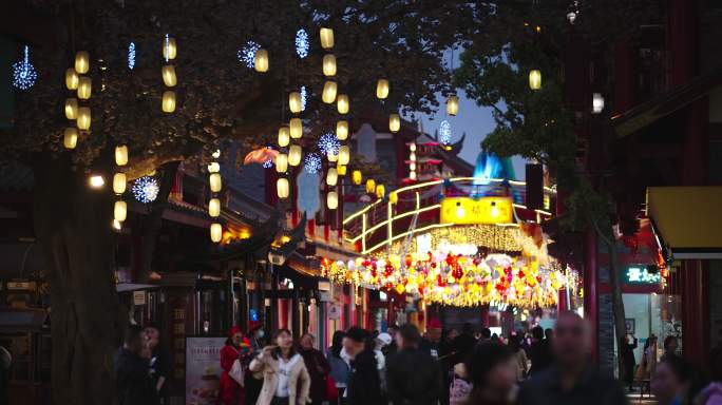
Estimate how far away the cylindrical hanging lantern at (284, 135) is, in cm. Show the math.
Edges: (283, 126), (283, 147)
Actual size ≈ 33.1 cm
Size in the image = 147 - 126 = 21 px
Focal length ≈ 1450 px
Depth = focal length · actual size / size in the image = 1450 · 33.1 / 21 = 2285.5 cm
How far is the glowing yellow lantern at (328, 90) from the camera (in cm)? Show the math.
Edges: (331, 81), (327, 103)
Actual size ≈ 34.3 cm
Size in the image = √((331 - 327)² + (103 - 81)²) = 22 px
Depth = focal length · actual size / size in the image = 1450 · 34.3 / 22 = 2260.7 cm
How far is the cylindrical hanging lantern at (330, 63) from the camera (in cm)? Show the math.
Edges: (329, 54), (329, 76)
Actual size ≈ 32.9 cm
Size in the image = 76 - 54 = 22 px
Depth = focal length · actual size / size in the image = 1450 · 32.9 / 22 = 2168.4 cm
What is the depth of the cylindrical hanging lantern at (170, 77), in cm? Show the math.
Edges: (167, 65), (171, 87)
Actual size ≈ 32.6 cm
Size in the image = √((171 - 167)² + (87 - 65)²) = 22 px
Depth = focal length · actual size / size in the image = 1450 · 32.6 / 22 = 2148.6 cm
